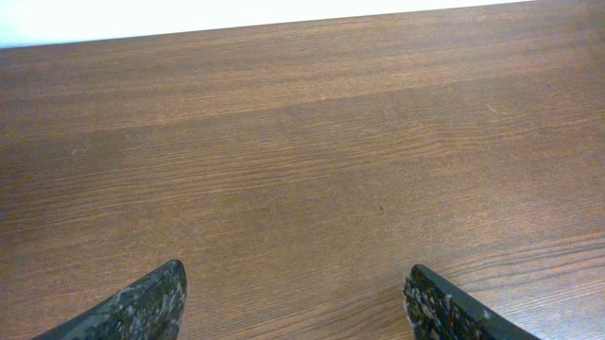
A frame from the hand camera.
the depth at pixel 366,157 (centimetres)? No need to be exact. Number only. 38
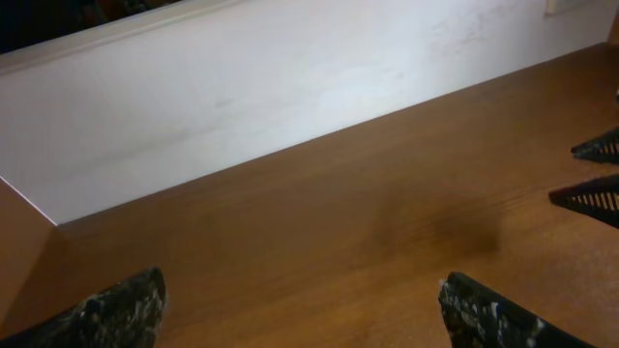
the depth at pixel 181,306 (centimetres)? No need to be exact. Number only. 53
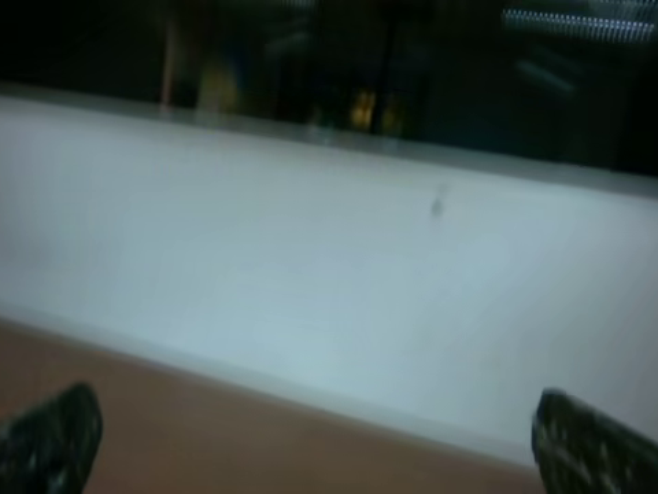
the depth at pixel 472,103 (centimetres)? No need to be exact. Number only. 61
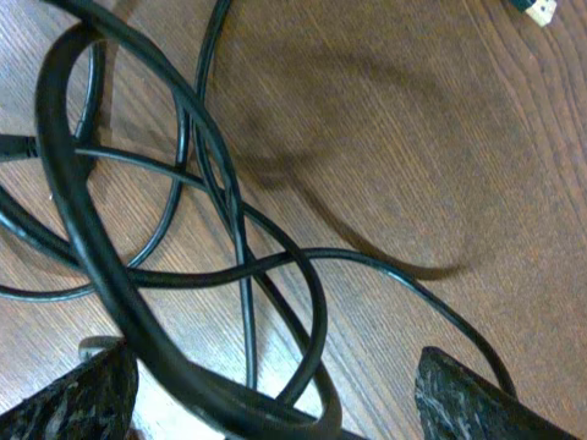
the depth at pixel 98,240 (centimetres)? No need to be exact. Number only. 7
